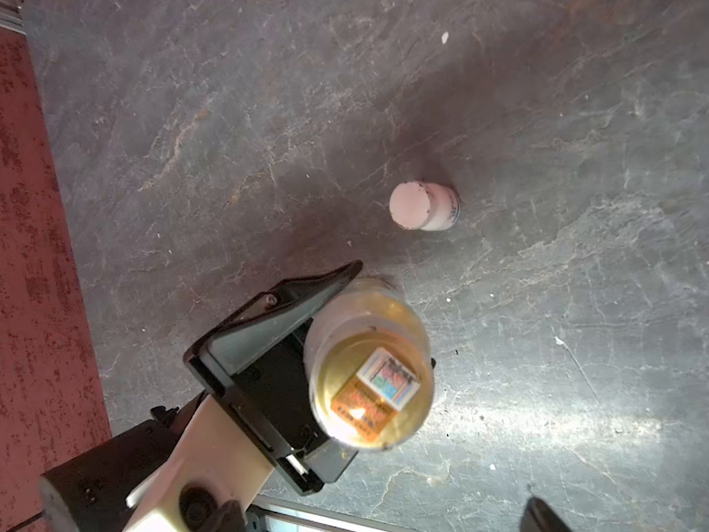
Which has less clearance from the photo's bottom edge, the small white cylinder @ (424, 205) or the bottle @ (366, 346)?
the bottle
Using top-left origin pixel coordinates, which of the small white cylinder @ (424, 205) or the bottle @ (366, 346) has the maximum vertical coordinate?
the bottle
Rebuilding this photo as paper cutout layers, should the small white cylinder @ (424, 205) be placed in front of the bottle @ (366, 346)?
no
